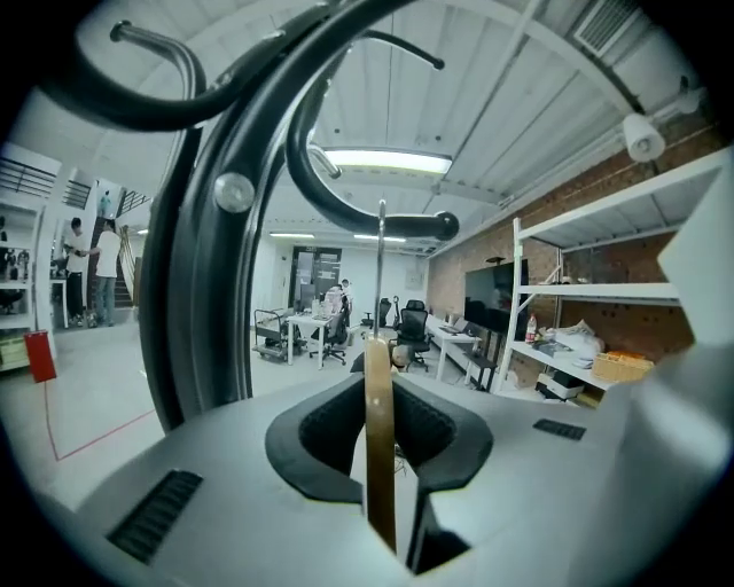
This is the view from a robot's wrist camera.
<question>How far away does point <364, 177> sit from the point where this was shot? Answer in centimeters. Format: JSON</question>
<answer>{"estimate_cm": 207}</answer>
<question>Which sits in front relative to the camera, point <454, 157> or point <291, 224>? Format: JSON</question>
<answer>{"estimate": "point <454, 157>"}</answer>
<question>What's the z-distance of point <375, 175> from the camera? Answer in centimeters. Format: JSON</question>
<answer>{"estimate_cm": 206}</answer>
